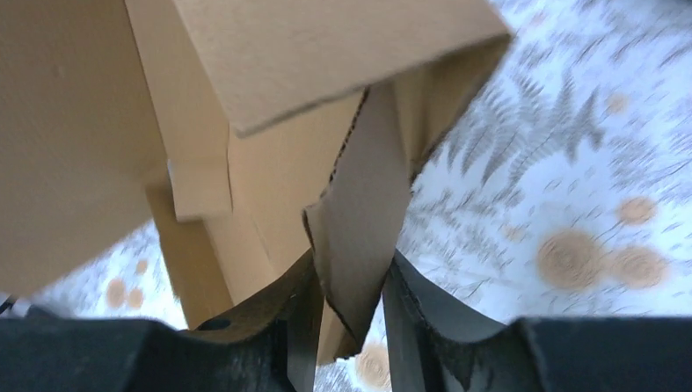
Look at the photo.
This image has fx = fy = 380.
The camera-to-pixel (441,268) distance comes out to 0.308 meters.
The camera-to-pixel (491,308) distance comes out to 0.285 meters.
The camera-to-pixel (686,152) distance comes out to 0.251 meters.
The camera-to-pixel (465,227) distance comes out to 0.306 meters.
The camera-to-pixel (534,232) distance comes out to 0.283 meters.
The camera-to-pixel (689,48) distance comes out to 0.263 meters.
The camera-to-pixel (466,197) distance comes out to 0.311 meters.
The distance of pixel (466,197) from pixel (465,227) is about 0.025 meters.
